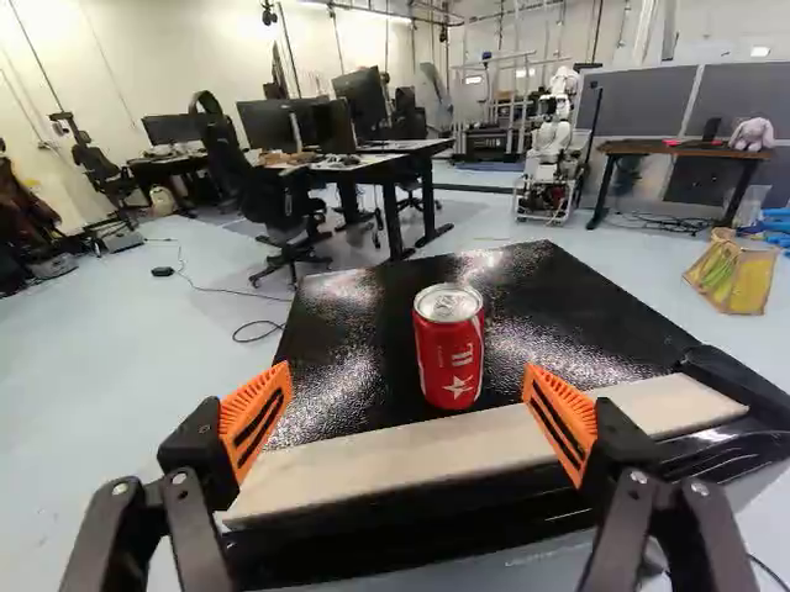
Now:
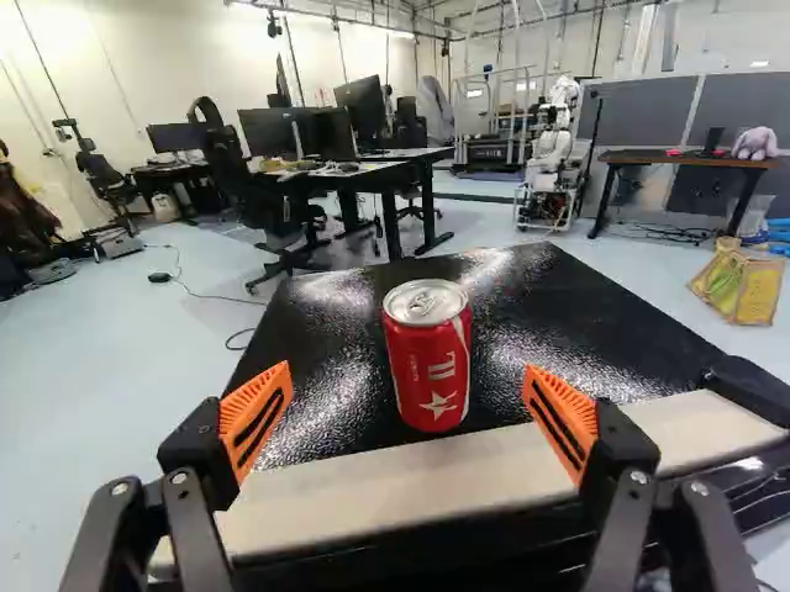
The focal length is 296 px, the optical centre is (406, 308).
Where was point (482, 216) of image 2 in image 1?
[481, 207]
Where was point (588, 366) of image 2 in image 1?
[582, 354]
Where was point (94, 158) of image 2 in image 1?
[90, 151]
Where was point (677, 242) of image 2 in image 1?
[673, 232]
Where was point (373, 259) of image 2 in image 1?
[374, 252]
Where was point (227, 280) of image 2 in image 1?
[231, 273]
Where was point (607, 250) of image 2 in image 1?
[606, 241]
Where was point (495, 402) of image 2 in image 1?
[502, 385]
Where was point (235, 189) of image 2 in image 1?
[237, 184]
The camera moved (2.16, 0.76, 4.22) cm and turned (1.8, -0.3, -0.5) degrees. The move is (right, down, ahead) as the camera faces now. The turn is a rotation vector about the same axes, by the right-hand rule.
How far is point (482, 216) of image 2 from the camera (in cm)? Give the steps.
In image 1: (481, 207)
Lens distortion: small
Corrected for the turn = (481, 207) rotated by (-1.8, 0.3, 0.5) degrees = (483, 218)
Parallax in y = 218 - 216 = 2 px, too small to triangulate
Depth by eye ≈ 348.1 cm
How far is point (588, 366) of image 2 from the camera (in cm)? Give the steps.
In image 1: (582, 354)
Lens distortion: small
Corrected for the turn = (582, 354) rotated by (-1.8, 0.3, 0.5) degrees = (585, 365)
Parallax in x = 585 - 588 = -3 px, too small to triangulate
Depth by eye ≈ 27.4 cm
